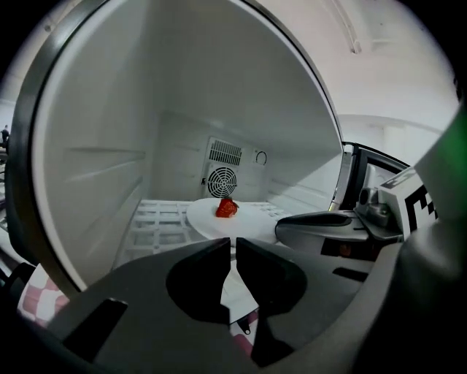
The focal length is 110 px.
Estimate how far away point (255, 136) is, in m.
0.255
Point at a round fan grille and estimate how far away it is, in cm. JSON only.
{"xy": [221, 181], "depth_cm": 25.9}
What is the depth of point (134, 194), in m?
0.123
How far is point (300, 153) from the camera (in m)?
0.262
